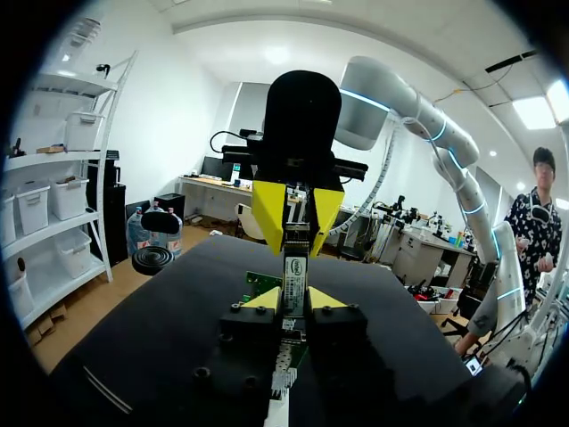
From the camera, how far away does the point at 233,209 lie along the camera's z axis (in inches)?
123.17

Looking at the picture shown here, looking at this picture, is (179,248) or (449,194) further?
(449,194)

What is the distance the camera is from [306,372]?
199 millimetres

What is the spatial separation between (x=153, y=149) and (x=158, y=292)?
7.539ft

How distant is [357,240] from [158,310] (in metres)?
2.890

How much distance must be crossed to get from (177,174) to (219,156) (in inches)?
34.68

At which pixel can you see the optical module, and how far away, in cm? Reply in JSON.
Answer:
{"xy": [295, 277], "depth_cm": 10.4}

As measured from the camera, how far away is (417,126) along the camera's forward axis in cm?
26.8

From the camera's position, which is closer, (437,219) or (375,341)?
(375,341)

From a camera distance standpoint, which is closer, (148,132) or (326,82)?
(326,82)

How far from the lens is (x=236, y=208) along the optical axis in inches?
71.94

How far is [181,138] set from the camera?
7.547 ft

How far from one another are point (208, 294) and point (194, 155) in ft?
9.836

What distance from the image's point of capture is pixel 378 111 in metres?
0.248

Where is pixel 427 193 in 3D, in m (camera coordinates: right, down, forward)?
(2.513, -0.366, 2.596)

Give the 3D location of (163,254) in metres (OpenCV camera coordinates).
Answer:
(-0.816, 0.269, 1.052)

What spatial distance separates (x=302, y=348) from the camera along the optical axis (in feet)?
0.381

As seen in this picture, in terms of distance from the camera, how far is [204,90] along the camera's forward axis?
234.7 cm
